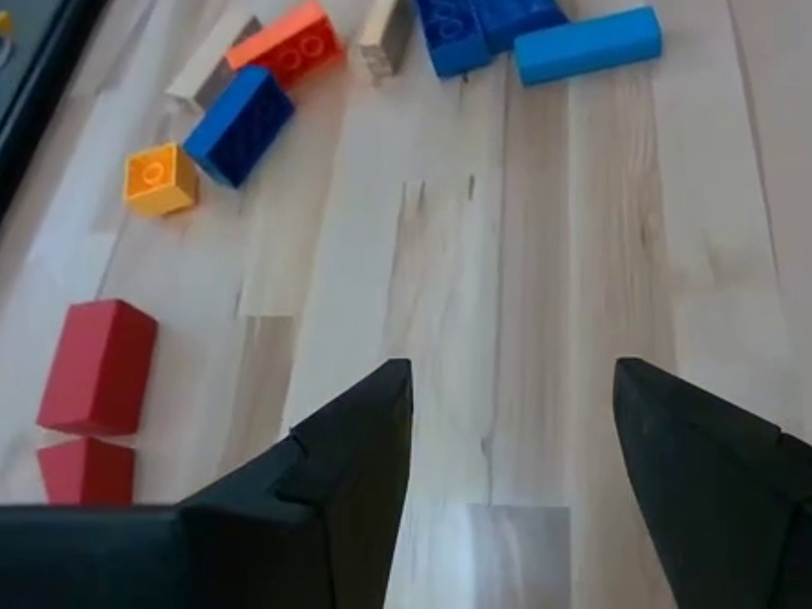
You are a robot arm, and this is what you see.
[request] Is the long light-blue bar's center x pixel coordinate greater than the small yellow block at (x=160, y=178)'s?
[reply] yes
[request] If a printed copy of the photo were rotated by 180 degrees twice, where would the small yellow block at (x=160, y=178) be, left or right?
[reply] left
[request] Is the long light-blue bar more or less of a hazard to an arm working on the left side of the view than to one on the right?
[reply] less
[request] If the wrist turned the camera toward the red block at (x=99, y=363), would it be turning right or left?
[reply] left
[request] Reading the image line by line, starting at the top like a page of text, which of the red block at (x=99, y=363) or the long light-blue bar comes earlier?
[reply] the long light-blue bar
